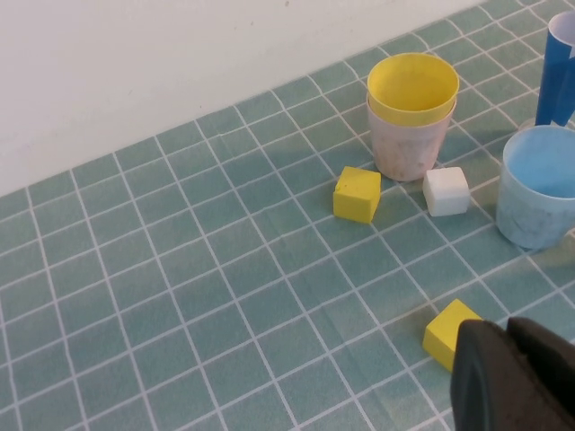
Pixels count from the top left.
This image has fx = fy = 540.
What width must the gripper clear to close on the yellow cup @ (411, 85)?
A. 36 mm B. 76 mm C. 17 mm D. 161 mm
B. 76 mm
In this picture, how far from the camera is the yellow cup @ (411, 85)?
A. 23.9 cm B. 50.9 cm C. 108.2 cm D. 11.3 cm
B. 50.9 cm
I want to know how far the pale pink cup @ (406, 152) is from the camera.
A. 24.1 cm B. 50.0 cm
B. 50.0 cm
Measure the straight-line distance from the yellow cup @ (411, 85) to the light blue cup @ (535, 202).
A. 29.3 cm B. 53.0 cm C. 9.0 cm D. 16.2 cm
D. 16.2 cm
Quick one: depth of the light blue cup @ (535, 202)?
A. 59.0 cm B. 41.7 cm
B. 41.7 cm
